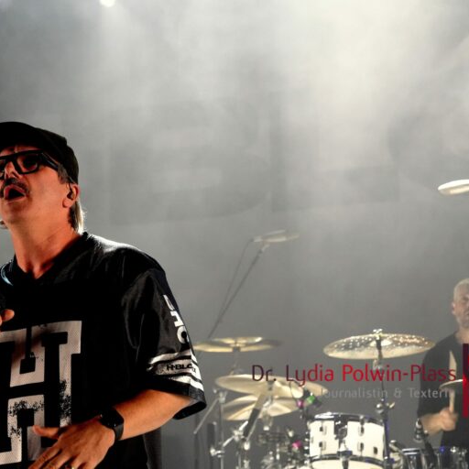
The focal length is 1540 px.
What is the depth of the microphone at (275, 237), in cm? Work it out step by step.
Opposite edges: (252, 241), (297, 233)
True size parallel to the image plane ≈ 21.6 cm
Size in pixels = √((297 − 252)² + (241 − 233)²) = 46 px
Distance = focal length × true size / size in pixels = 1540 × 21.6 / 46 = 723.1 cm
